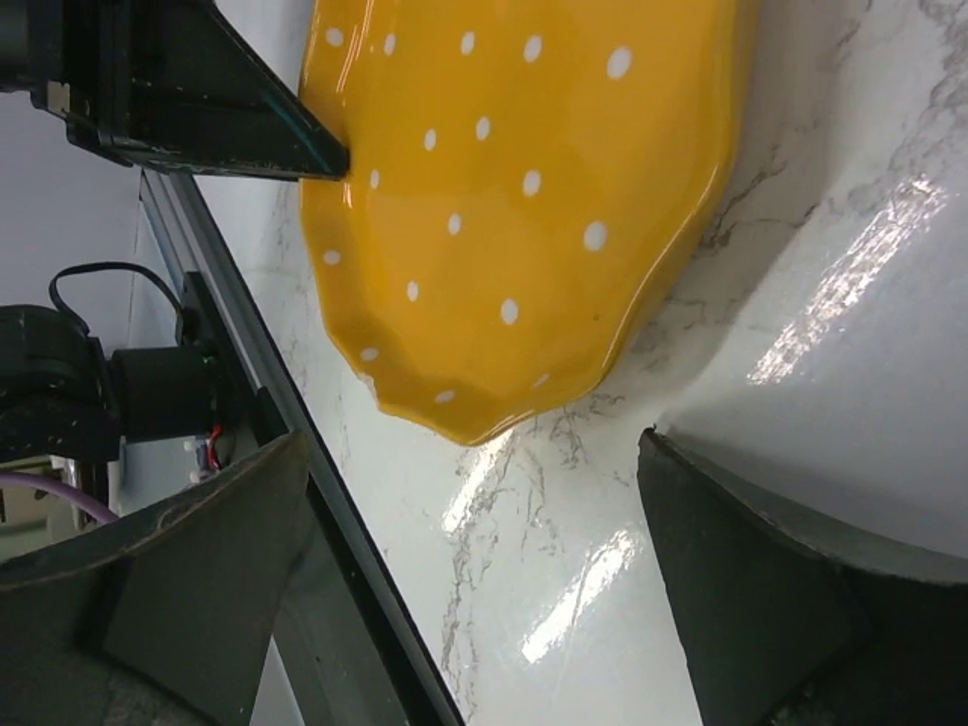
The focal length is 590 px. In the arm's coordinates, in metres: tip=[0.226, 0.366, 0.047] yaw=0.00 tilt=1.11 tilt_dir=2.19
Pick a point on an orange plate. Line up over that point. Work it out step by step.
Orange plate: at (542, 144)
Going straight down, the gripper lands at: (573, 430)
Offset right in the image ≈ -0.001 m
Offset up in the image ≈ 0.080 m
Image right, in the arm's axes = (cos(yaw), sin(yaw)) = (cos(0.00), sin(0.00)) = (1.000, 0.000)
Image up, in the arm's axes = (-sin(yaw), cos(yaw)) = (0.000, 1.000)
Move = offset right × image right + offset up × image up = -0.001 × (1.000, 0.000) + 0.080 × (0.000, 1.000) = (-0.001, 0.080) m
Goal = tip + move = (0.226, 0.366) + (-0.001, 0.080) = (0.225, 0.446) m
Distance to move = √((-0.001)² + 0.080²) = 0.080 m
Already lined up (within 0.02 m)? 0.080 ≥ 0.02, so no
